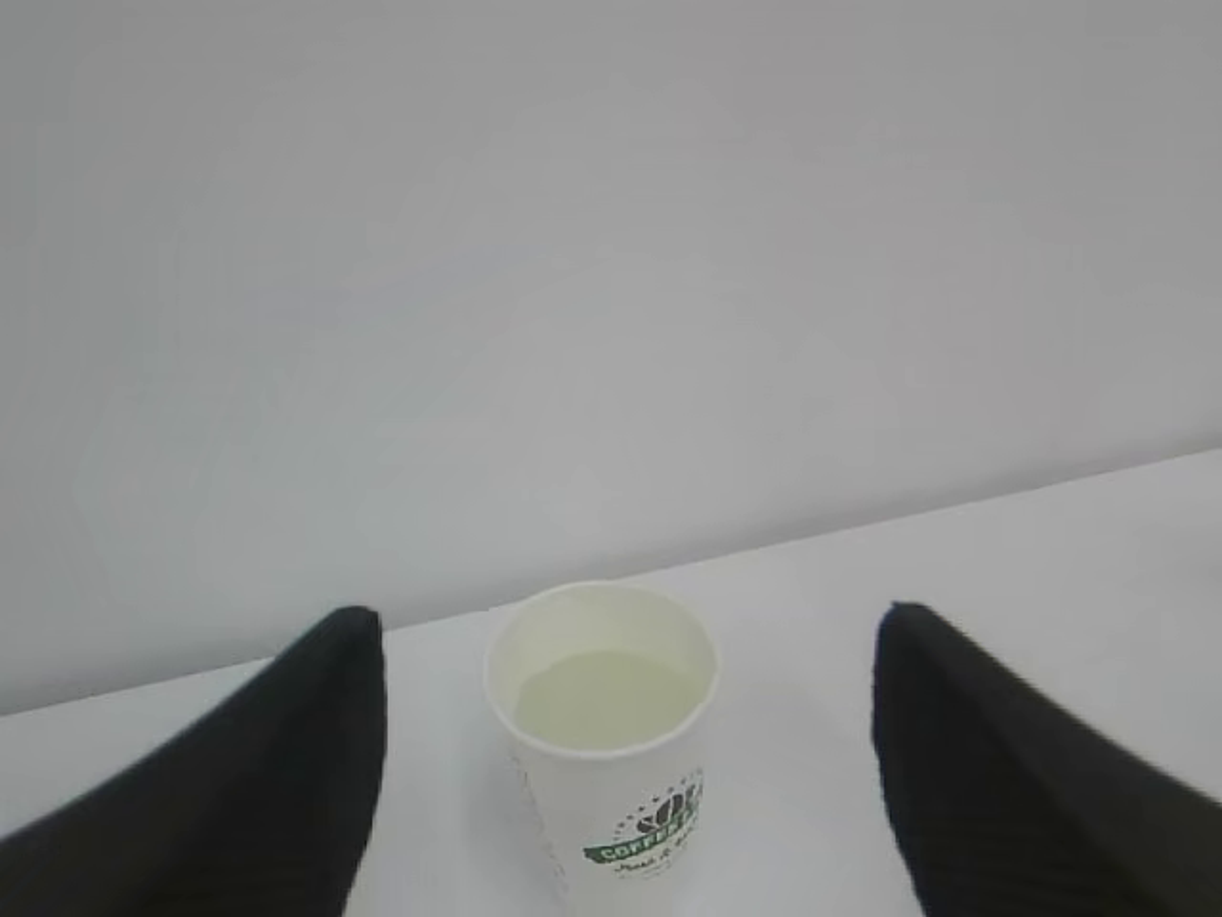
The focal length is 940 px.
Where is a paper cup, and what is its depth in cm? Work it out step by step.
Pixel: (617, 810)
Endpoints: (512, 749), (699, 749)
Span in the image = 699 - 512 = 187 px
True span ≈ 6.3 cm
Depth = focal length * true span / span in the image = 940 * 6.3 / 187 = 31.7 cm
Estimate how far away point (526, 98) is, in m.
0.425
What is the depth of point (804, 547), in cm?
57.3
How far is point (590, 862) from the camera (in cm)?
34.3
